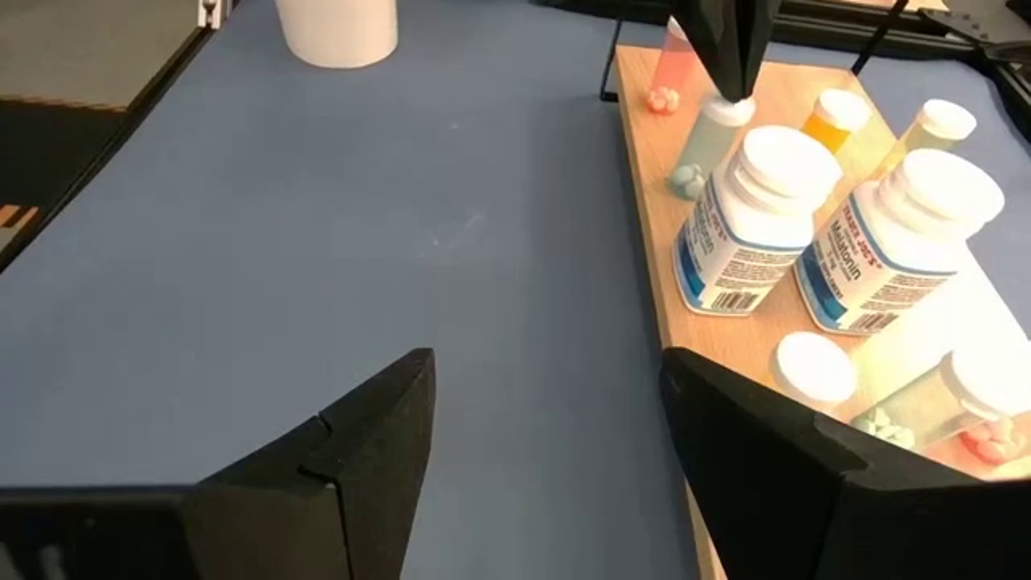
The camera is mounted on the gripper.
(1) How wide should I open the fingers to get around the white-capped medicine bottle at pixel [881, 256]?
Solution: About 0.053 m, judging by the image.
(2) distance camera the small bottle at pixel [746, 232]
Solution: I'd estimate 0.216 m.
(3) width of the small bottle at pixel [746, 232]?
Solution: Just about 0.048 m.
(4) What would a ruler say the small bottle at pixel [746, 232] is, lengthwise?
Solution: Roughly 0.090 m.
